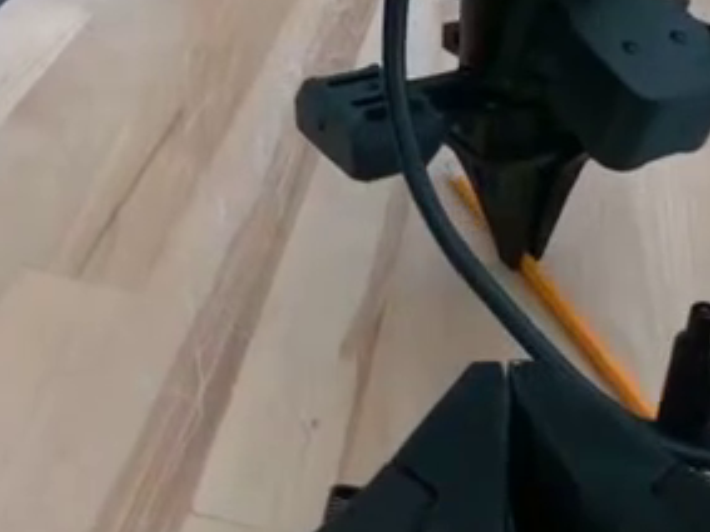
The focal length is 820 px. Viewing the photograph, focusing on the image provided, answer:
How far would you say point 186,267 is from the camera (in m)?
0.338

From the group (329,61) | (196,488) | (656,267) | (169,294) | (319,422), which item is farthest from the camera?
(329,61)

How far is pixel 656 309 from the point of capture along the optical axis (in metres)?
0.360

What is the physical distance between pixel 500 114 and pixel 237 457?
0.520ft

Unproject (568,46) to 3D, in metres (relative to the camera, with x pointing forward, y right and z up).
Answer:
(0.272, 0.073, 0.075)

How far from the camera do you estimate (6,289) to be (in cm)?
31.9

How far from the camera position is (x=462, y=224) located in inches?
14.88

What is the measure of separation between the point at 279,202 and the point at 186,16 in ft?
0.487

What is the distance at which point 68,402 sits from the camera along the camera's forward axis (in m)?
0.292

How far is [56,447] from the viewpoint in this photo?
280 mm

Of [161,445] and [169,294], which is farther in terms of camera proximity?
[169,294]

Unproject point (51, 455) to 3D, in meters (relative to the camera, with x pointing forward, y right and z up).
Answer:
(0.279, -0.100, -0.063)

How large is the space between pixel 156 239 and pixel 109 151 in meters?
0.058

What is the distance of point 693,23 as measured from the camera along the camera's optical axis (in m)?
0.278

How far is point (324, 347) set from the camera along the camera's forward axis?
0.322 metres

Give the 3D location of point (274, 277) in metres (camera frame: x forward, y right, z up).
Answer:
(0.341, -0.032, -0.005)

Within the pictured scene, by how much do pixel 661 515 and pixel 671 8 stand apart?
0.856 ft

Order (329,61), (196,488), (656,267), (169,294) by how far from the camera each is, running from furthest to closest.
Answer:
(329,61) > (656,267) > (169,294) > (196,488)

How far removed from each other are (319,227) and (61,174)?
0.113m

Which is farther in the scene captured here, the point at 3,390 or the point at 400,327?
the point at 400,327

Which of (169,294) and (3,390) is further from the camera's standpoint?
(169,294)

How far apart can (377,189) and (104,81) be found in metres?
0.145

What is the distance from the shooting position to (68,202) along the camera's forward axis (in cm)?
35.2
